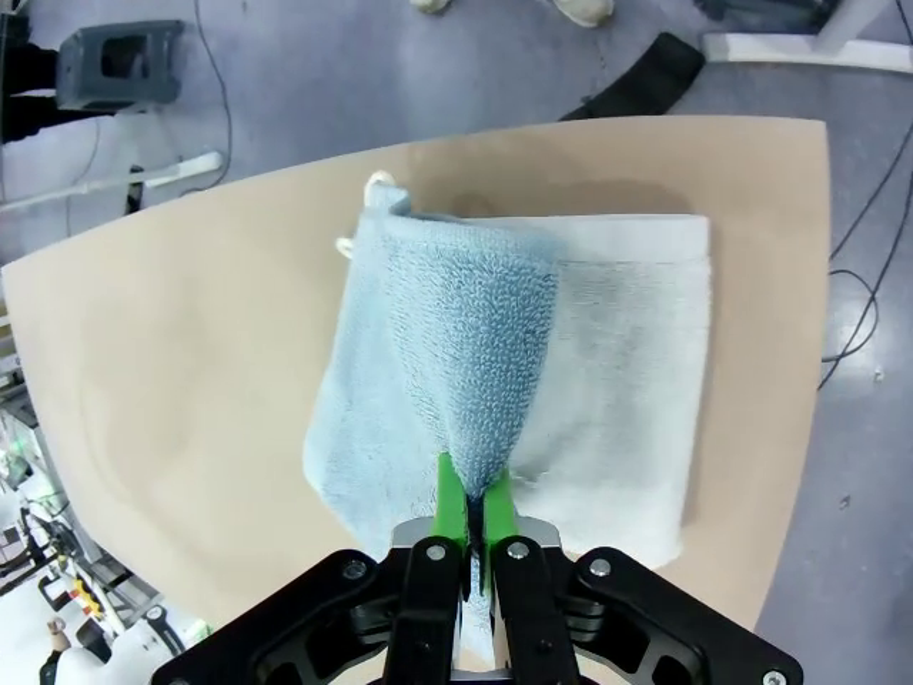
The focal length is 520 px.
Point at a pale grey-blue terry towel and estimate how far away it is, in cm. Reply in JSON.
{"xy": [531, 346], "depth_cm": 12.8}
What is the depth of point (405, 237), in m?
0.137
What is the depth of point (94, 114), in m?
1.587
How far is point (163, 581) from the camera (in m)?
0.701
